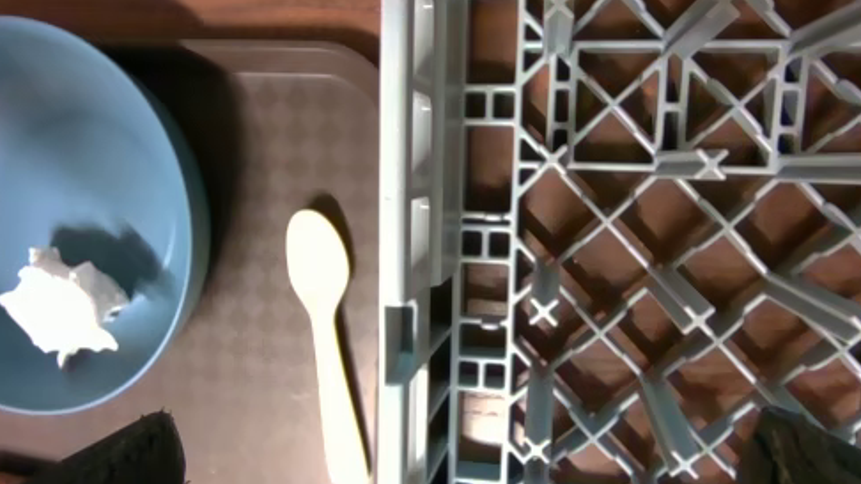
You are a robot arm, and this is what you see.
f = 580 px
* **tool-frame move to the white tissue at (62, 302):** 21.1 cm to the left, 8.2 cm down and 19.3 cm forward
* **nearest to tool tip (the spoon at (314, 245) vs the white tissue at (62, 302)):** the spoon
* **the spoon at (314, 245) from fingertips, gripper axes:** 7.4 cm to the left, 5.3 cm down and 20.4 cm forward
